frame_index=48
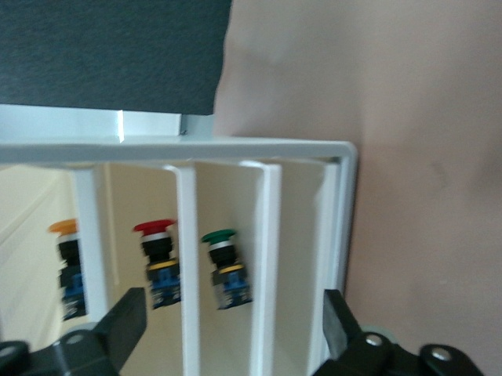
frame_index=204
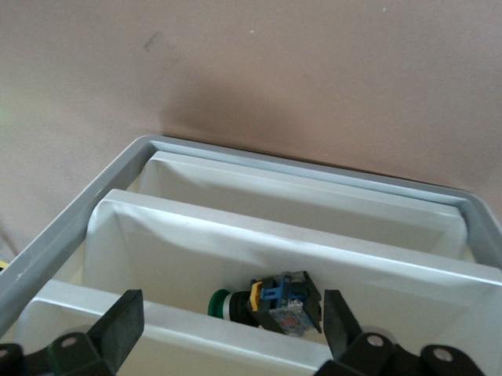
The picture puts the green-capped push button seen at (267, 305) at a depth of 20.3 centimetres.
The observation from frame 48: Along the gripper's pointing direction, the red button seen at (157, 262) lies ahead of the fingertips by 15.4 centimetres.
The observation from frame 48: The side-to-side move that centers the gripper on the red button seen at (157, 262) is 9.1 centimetres left.
